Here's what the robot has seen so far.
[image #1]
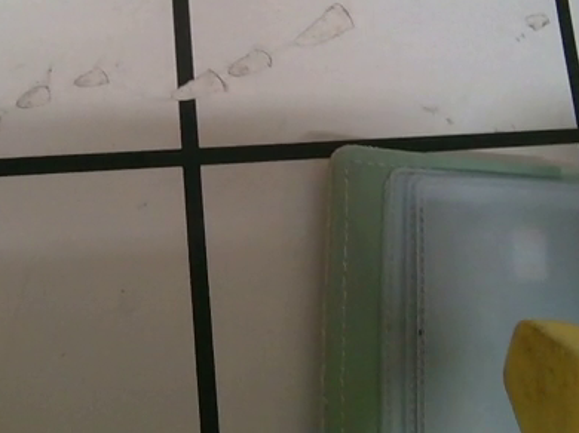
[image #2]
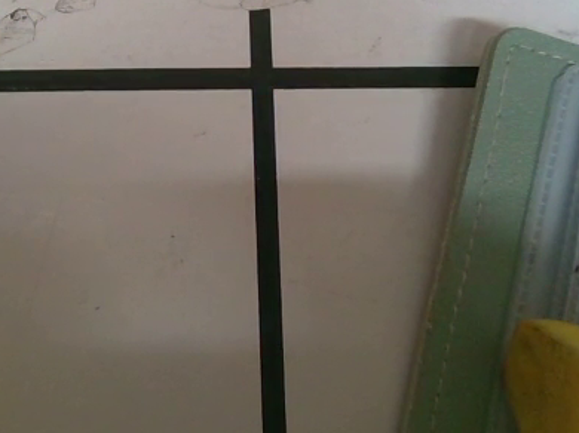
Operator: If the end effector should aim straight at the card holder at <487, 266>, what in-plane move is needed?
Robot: right: 4.4 cm; up: 1.0 cm
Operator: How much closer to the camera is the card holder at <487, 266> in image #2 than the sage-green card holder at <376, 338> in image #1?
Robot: 3.2 cm
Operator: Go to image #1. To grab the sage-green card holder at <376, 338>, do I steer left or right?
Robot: right
